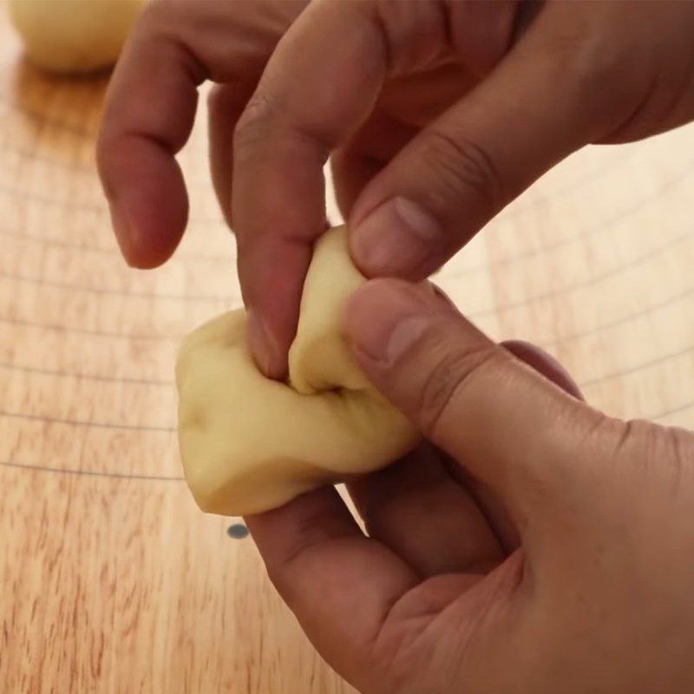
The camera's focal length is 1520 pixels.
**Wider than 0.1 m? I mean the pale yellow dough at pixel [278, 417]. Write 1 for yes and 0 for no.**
0

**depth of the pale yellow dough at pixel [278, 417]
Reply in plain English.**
0.288 m or so.

